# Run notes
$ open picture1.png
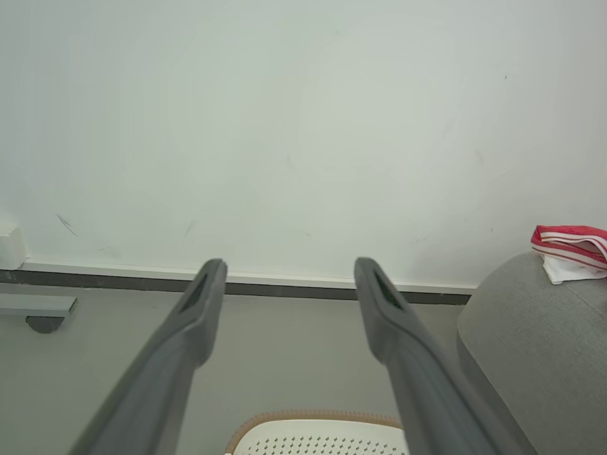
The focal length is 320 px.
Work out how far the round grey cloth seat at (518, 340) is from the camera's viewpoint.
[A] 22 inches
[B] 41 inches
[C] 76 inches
[A] 22 inches
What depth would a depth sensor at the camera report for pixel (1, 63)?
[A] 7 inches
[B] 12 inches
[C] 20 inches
[C] 20 inches
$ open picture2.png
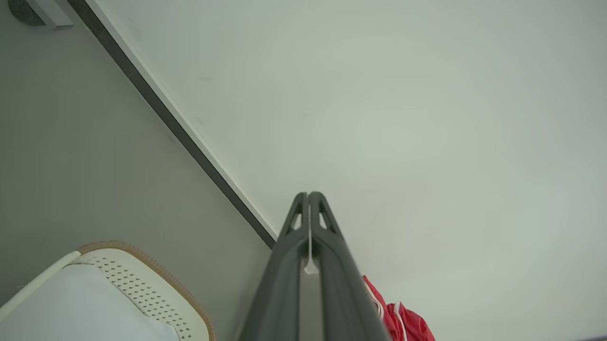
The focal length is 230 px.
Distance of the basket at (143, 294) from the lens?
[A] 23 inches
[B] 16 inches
[B] 16 inches
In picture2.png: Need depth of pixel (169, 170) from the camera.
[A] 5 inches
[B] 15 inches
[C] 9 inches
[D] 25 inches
[D] 25 inches
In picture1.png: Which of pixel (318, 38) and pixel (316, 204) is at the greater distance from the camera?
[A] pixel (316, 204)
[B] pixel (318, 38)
[A] pixel (316, 204)
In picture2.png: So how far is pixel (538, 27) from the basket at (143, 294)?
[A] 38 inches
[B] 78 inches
[A] 38 inches
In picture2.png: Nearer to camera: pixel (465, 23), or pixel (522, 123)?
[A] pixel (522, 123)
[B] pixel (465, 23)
[B] pixel (465, 23)
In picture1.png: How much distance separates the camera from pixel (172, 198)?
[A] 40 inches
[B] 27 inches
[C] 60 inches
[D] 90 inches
[B] 27 inches
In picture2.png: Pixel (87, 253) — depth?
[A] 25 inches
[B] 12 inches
[B] 12 inches
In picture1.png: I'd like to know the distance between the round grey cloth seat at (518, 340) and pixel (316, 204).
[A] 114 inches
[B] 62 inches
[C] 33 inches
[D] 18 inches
[D] 18 inches
